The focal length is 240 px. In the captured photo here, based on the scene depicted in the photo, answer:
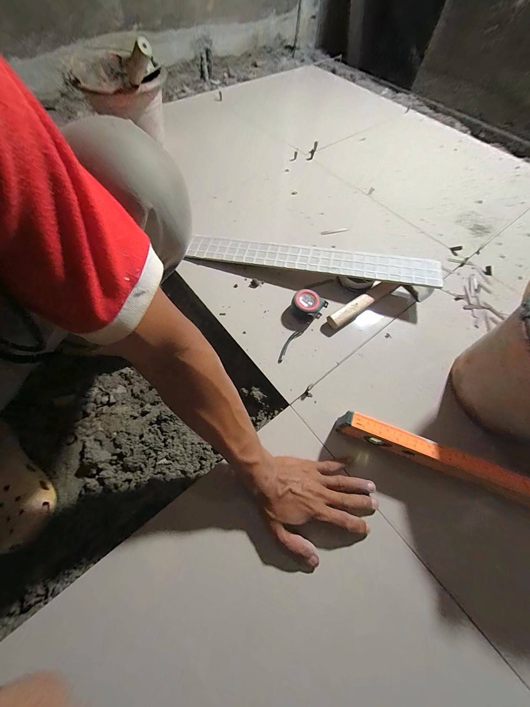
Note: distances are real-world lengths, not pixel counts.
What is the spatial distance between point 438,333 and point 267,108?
134.3cm

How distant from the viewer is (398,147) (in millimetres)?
1002

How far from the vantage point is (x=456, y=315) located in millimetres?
524

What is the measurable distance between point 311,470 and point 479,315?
50.4cm

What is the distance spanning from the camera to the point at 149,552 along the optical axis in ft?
2.169

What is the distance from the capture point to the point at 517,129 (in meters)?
0.856

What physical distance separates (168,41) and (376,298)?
4.821 feet

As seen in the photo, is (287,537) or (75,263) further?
(287,537)

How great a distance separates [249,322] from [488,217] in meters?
0.736

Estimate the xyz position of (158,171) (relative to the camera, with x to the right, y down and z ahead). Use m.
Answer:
(-0.096, -0.164, 0.217)

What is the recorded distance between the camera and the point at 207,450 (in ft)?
1.450

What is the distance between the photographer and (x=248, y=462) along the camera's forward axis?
0.318m

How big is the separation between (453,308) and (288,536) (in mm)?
557

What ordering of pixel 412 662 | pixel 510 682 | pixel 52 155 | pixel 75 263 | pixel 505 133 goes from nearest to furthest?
pixel 52 155
pixel 75 263
pixel 510 682
pixel 412 662
pixel 505 133

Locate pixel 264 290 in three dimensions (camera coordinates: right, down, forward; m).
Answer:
(-0.002, -0.148, 0.561)

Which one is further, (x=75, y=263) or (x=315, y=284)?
(x=315, y=284)

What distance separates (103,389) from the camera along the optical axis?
49.9 centimetres

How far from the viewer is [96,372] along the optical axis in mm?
517

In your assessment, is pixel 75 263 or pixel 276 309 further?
pixel 276 309

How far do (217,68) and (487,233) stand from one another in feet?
4.347

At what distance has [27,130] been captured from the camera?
121 mm

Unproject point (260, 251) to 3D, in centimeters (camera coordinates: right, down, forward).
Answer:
(-1.0, -24.0, 57.0)

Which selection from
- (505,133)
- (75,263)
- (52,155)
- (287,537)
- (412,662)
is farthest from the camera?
(505,133)
